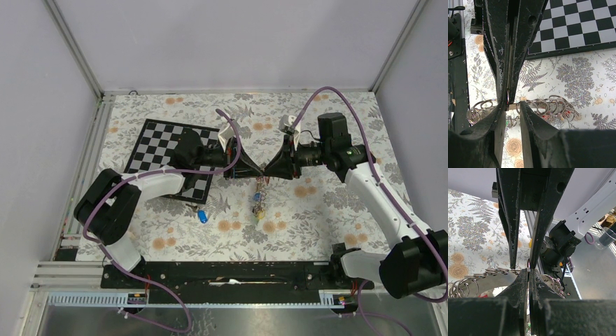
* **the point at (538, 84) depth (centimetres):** 39.8
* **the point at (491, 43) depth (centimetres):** 16.3
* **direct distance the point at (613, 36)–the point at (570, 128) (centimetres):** 23.9
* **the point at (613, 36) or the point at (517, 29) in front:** point at (517, 29)
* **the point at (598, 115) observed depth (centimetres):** 34.8
